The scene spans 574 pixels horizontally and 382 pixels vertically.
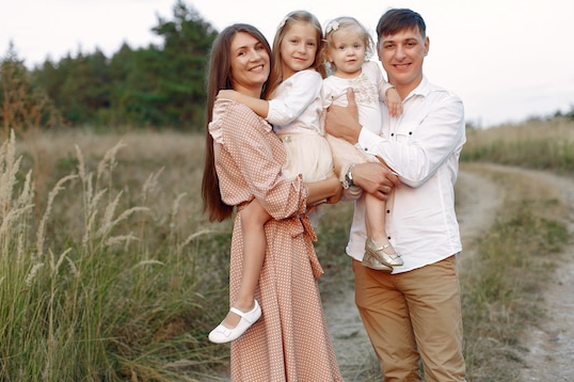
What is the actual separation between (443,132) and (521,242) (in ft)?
18.2

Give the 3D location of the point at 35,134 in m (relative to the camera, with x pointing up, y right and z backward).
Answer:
(0.55, -2.47, -5.98)

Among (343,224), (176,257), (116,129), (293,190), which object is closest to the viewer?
(293,190)

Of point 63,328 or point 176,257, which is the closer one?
point 63,328

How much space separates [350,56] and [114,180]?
874cm

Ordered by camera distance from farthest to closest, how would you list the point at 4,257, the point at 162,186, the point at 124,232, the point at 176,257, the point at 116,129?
the point at 116,129, the point at 162,186, the point at 124,232, the point at 176,257, the point at 4,257

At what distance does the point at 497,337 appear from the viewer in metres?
4.79

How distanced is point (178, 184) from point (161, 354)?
6635 mm

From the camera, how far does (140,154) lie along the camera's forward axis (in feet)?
51.5

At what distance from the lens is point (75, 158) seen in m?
12.1

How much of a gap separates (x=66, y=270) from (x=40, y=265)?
3.87 ft

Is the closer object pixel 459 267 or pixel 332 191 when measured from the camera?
pixel 332 191

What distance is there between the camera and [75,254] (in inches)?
173

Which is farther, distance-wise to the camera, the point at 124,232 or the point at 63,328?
the point at 124,232

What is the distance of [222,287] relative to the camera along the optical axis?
5200 mm

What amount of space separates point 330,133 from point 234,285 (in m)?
0.90

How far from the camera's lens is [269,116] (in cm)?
283

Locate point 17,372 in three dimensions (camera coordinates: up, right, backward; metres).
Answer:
(-0.98, -1.46, -3.31)

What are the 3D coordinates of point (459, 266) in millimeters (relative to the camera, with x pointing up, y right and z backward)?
(-833, 1910, -6705)

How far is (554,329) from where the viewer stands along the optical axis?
5182 millimetres

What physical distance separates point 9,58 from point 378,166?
5.27 metres

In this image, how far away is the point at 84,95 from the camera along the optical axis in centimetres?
3331

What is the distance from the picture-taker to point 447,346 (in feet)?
9.18
